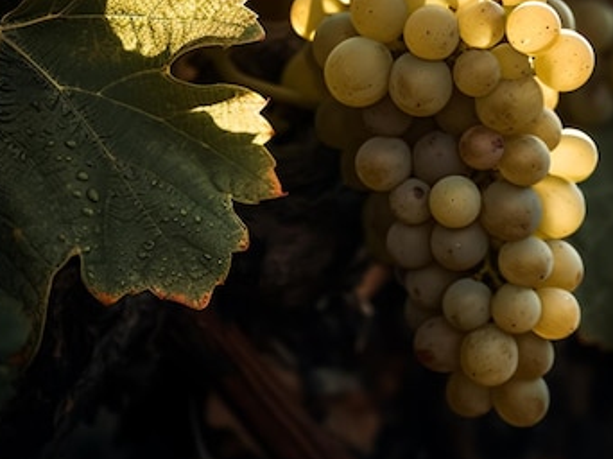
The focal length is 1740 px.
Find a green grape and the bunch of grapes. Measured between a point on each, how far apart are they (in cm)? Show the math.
Green grape: at (359, 70), depth: about 45.9 cm
Bunch of grapes: at (459, 146), depth: about 46.6 cm
Difference across the image: about 3.3 cm
Depth difference = 46.6 - 45.9 = 0.7 cm
Total distance = sqrt(difference across the image^2 + depth difference^2) = sqrt(3.3^2 + 0.7^2) = 3.4 cm
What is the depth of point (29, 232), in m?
0.436
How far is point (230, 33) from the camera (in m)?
0.446
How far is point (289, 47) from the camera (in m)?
0.525
